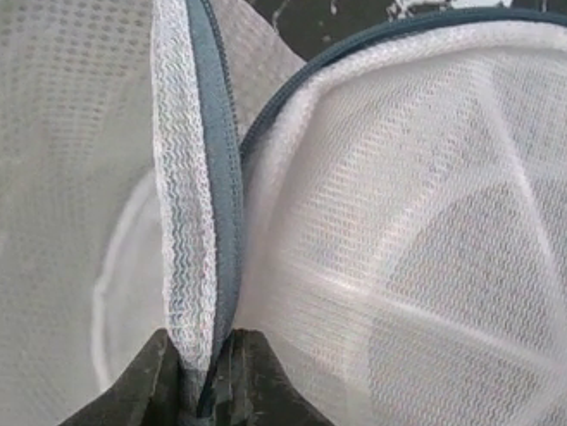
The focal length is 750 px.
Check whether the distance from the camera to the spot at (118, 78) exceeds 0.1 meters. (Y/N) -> Y.
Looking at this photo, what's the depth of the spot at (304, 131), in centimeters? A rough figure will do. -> ~16 centimeters.
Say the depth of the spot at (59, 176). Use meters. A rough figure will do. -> ~0.23 meters.
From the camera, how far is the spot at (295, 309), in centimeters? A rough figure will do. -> ~16 centimeters.
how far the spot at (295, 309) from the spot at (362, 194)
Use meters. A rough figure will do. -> ~0.03 meters.
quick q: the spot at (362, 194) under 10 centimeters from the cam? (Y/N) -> N.
